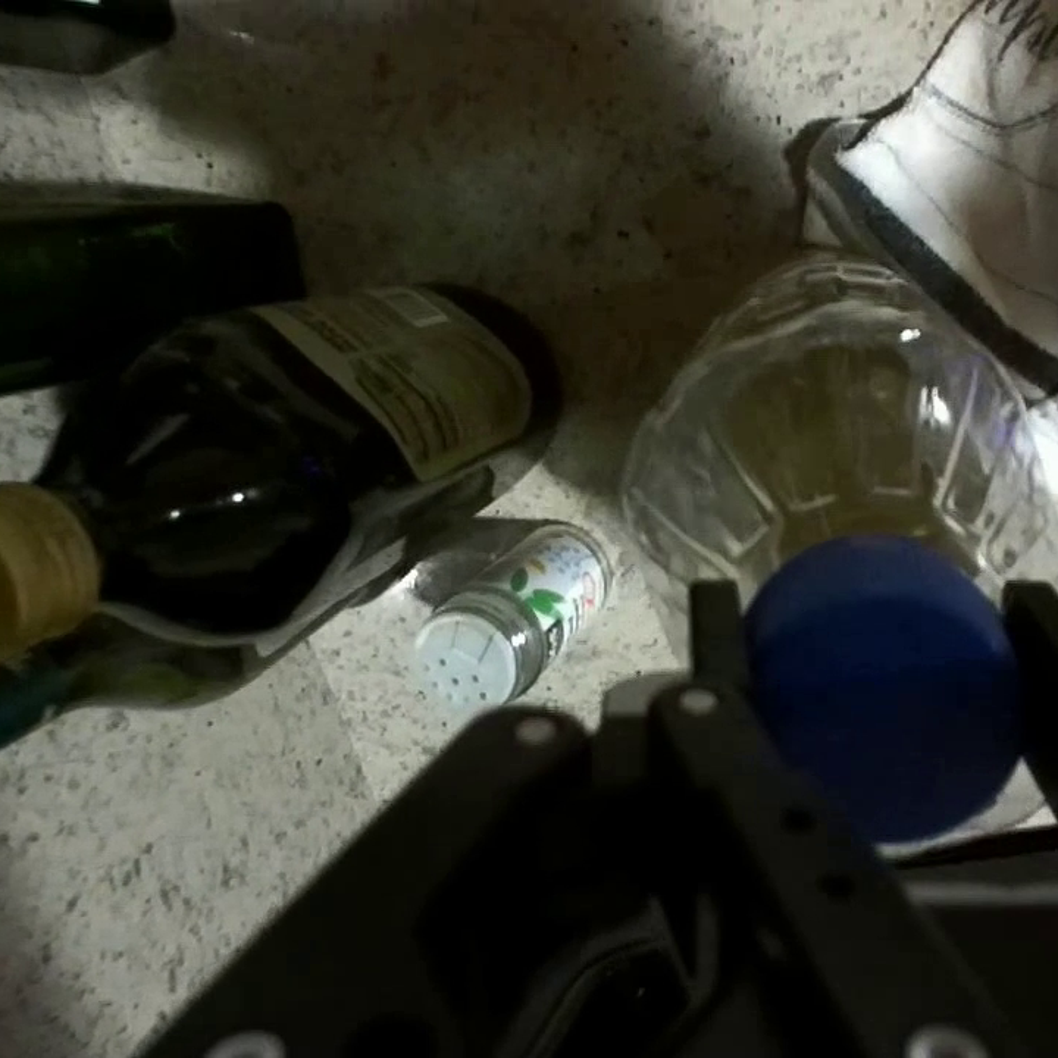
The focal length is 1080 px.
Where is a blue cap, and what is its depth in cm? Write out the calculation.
Pixel: (883, 700)
Opposite edges: (780, 572), (1000, 792)
Span in the image = √((1000 − 780)² + (792 − 572)²) = 311 px
Real span ≈ 4.3 cm
Distance from the camera = focal length × real span ÷ span in the image = 1080 × 4.3 ÷ 311 = 14.9 cm
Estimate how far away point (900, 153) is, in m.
0.356
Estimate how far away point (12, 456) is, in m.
0.385
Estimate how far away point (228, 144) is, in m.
0.447
